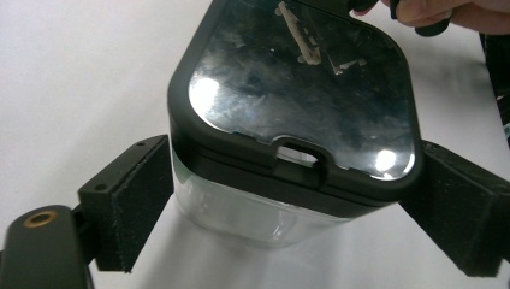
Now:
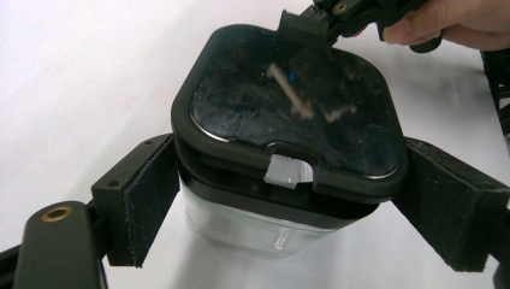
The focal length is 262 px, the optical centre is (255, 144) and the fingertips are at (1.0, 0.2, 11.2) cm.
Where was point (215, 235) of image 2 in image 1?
[208, 222]
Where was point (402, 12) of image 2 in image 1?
out of view
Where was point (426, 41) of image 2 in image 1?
[435, 22]
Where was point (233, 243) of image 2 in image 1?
[227, 232]
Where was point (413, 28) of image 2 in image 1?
[429, 3]
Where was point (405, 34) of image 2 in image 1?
[421, 10]
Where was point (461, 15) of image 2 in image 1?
out of view
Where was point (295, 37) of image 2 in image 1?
[311, 3]
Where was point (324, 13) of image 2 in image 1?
out of view
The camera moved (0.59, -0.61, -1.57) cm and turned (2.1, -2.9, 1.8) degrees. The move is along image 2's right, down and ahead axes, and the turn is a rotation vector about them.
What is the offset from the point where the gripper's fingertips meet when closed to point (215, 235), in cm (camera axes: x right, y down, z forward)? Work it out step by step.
Match in image 1: (208, 222)
Lens distortion: small
Corrected for the turn = (208, 222) rotated by (-2.1, 2.9, -1.8) degrees = (224, 233)
Parallax in x = 224 − 215 = 9 px, too small to triangulate
Depth by eye ≈ 13.7 cm
Right of the camera = (x − centre x) × depth ÷ focal length = (215 − 255) × 13.7 ÷ 262 = -2.1 cm
Down from the camera = (y − centre y) × depth ÷ focal length = (235 − 144) × 13.7 ÷ 262 = 4.8 cm
Offset = (right, down, depth) − fingertips = (-2.1, 4.8, 13.7) − (1.0, 0.2, 11.2) = (-3.1, 4.6, 2.5) cm
If I closed now, would that point be between the fingertips? no
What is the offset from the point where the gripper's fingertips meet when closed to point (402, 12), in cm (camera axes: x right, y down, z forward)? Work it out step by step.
Match in image 1: out of view, so can't triangulate
Depth by eye ≈ 15.3 cm
Right of the camera = (x − centre x) × depth ÷ focal length = (402 − 255) × 15.3 ÷ 262 = 8.6 cm
Down from the camera = (y − centre y) × depth ÷ focal length = (12 − 144) × 15.3 ÷ 262 = -7.7 cm
Offset = (right, down, depth) − fingertips = (8.6, -7.7, 15.3) − (1.0, 0.2, 11.2) = (7.6, -7.9, 4.1) cm
If I closed now, would that point be between the fingertips? no
